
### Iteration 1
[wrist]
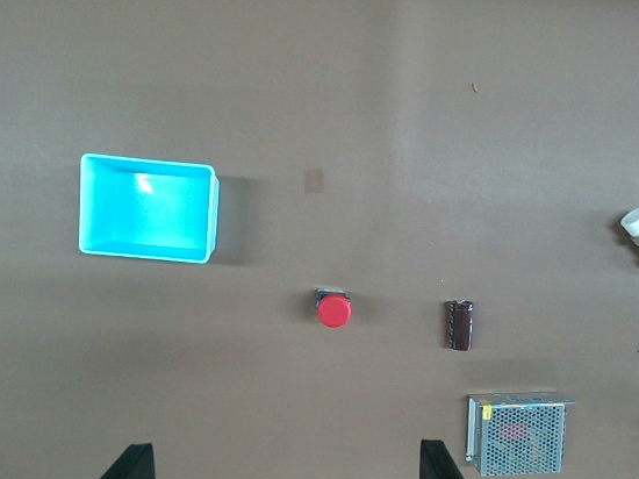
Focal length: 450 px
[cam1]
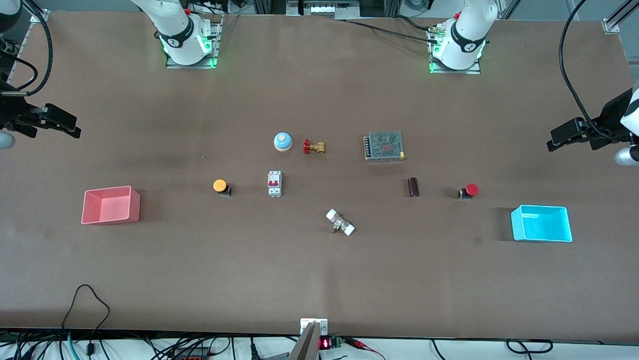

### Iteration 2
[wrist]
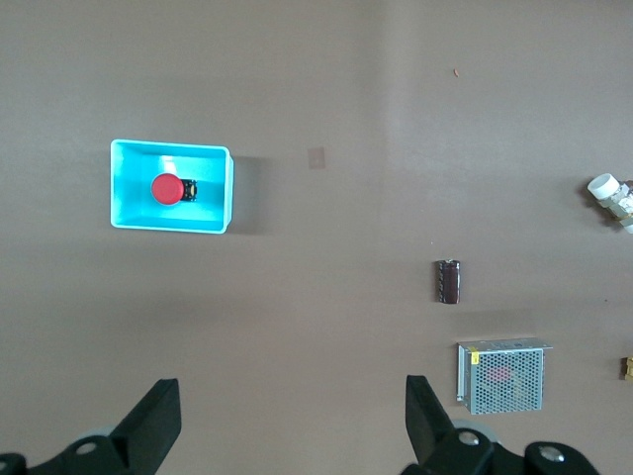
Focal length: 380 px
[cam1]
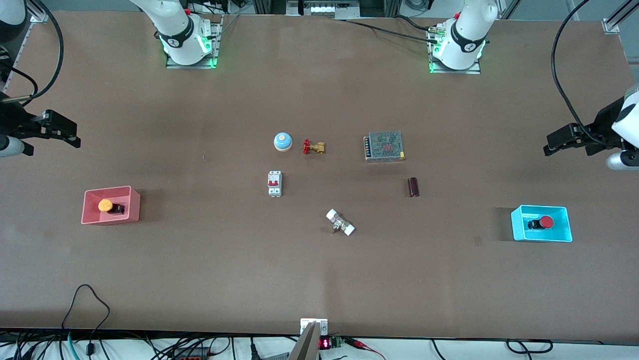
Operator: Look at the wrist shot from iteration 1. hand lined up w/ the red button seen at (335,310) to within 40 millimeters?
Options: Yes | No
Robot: Yes
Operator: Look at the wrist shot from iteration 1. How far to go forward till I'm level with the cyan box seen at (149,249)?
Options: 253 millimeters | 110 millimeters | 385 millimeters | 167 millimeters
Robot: 385 millimeters
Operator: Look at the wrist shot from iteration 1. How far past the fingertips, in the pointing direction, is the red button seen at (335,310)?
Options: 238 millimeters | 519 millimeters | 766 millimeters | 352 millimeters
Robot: 352 millimeters
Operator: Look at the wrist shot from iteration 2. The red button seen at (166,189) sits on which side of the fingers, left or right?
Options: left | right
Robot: left
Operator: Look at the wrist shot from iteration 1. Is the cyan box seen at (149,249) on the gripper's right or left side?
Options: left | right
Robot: left
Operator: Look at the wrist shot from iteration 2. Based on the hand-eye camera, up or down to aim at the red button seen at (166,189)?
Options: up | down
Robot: up
